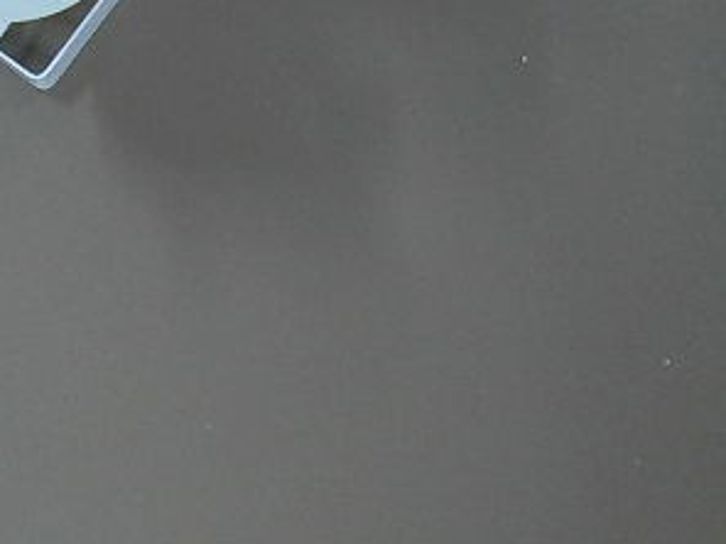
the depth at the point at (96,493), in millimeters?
approx. 436 millimeters
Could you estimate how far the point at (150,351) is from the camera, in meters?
approx. 0.446 meters
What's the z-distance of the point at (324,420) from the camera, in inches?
approx. 17.5 inches
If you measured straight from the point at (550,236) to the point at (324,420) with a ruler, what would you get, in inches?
approx. 4.5 inches
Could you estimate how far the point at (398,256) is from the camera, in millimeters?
approx. 457 millimeters
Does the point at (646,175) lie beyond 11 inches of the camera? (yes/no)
yes
